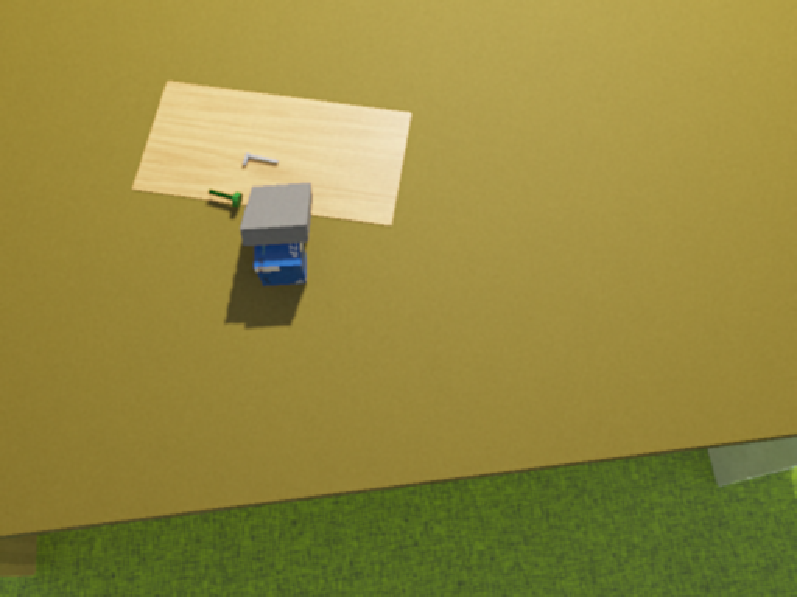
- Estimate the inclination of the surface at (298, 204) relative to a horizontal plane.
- approx. 36 degrees
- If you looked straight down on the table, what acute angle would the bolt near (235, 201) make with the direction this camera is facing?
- approx. 72 degrees
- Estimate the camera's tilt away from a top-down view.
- approx. 21 degrees
